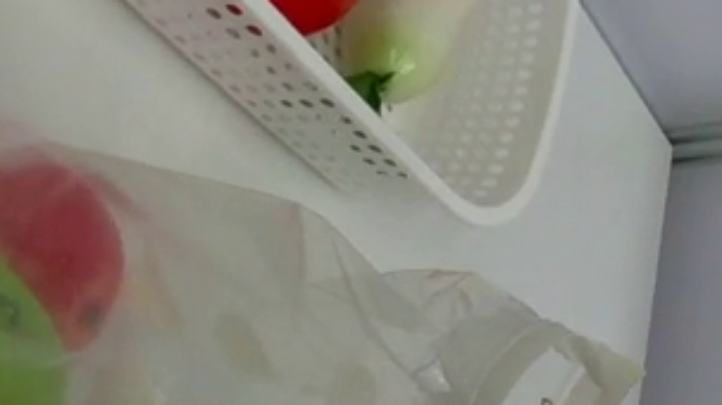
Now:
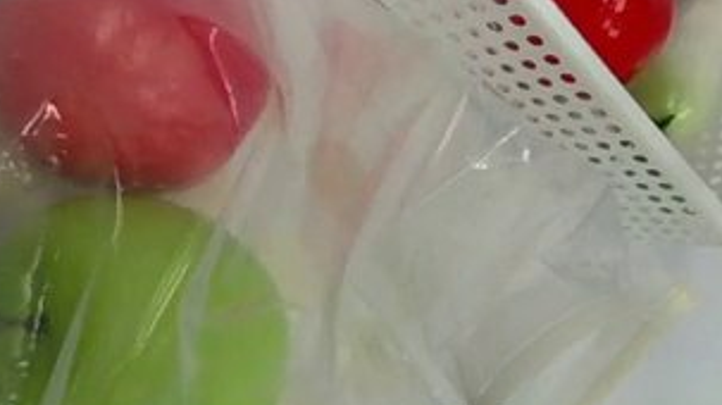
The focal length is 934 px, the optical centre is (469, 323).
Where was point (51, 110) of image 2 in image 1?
out of view
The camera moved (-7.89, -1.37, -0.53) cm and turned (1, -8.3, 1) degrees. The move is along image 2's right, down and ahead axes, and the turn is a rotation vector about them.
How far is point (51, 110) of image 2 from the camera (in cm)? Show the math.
Same point in image 1: out of view, so can't triangulate
Depth by eye ≈ 24.0 cm
